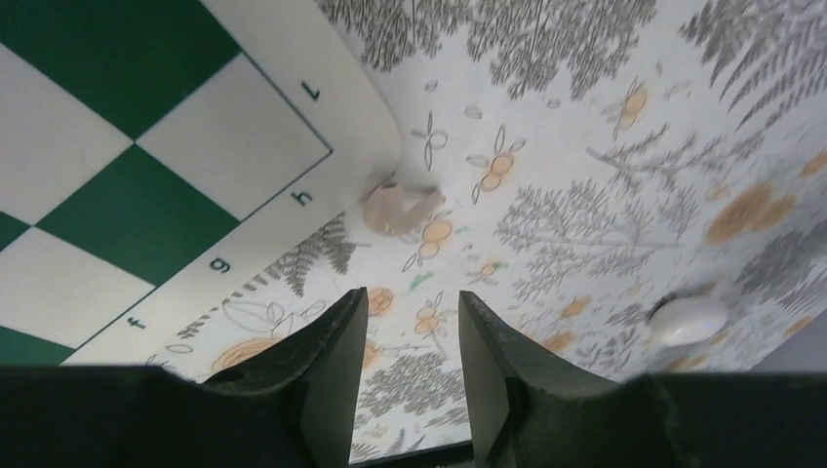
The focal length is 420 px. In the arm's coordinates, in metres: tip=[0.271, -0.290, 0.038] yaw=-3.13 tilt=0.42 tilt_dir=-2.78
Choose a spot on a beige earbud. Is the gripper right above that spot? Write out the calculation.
Beige earbud: pixel (388, 219)
Spot straight below the gripper: (385, 246)
Gap right in the image ≈ 0.002 m
Gap up in the image ≈ 0.014 m
Image right, in the arm's axes = (cos(yaw), sin(yaw)) = (cos(-3.13), sin(-3.13)) = (-1.000, -0.012)
Image up, in the arm's axes = (-sin(yaw), cos(yaw)) = (0.012, -1.000)
Move = gap right × image right + gap up × image up = 0.002 × (-1.000, -0.012) + 0.014 × (0.012, -1.000) = (-0.002, -0.014) m
Goal = tip + move = (0.271, -0.290) + (-0.002, -0.014) = (0.269, -0.304) m
Distance to move = √((-0.002)² + (-0.014)²) = 0.014 m
Lined up (within 0.02 m)? 0.014 < 0.02, so yes
